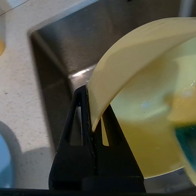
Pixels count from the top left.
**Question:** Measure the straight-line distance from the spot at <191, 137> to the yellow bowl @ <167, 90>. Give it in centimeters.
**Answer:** 4.4

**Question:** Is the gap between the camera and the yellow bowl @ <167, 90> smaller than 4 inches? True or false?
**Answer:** false

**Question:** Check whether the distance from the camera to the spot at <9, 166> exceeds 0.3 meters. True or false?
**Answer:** false

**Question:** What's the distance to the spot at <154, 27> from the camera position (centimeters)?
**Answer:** 10.3

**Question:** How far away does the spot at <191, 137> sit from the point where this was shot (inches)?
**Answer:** 6.2

